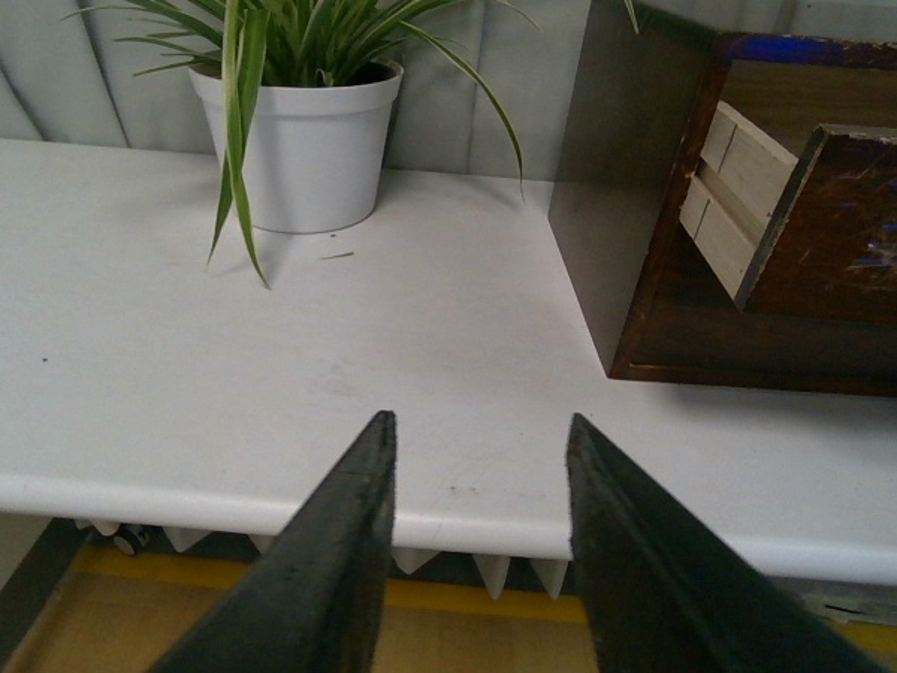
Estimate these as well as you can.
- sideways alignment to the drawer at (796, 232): Right: 14.0 cm
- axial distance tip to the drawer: 14.1 cm
